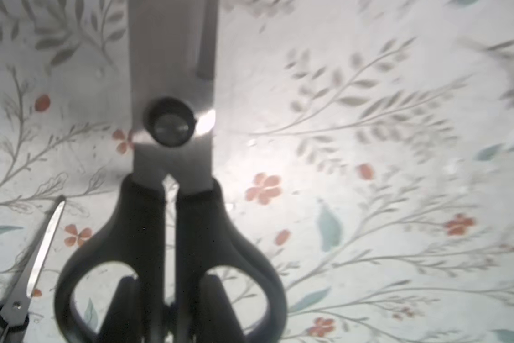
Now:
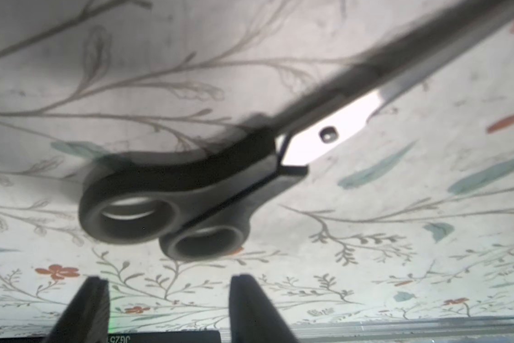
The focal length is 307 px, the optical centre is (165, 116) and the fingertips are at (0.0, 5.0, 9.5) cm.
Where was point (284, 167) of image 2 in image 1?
[11, 328]
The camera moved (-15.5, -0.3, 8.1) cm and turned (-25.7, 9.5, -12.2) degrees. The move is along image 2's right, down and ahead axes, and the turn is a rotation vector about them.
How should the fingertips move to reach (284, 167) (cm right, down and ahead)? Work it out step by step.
Same point in image 1: (11, 328)
Lens distortion: small
Without the rotation = (11, 328) rotated by (25.7, -9.5, 12.2) degrees = (-53, 138)
Disparity in x = -53 - 284 = -337 px
Pixels from centre = -53 - 165 = -218 px
Depth = (focal length × move right - pixels from centre × move ahead) / disparity = (307 × (-15.5) - (-218) × 8.1) / (-337) = (-4758.5 - (-1765.8)) / (-337) = -2992.7 / (-337) = 8.9 cm
Right of the camera = (x - centre x) × depth / focal length = (284 - 165) × 8.9 / 307 = 3.4 cm
Down from the camera = (y - centre y) × depth / focal length = (167 - 116) × 8.9 / 307 = 1.5 cm
From the fingertips = (right, down, depth) - fingertips = (3.4, 1.5, 8.9) - (0.0, 5.0, 9.5) = (3.4, -3.5, -0.6) cm
If I closed now, would that point be between the fingertips? no
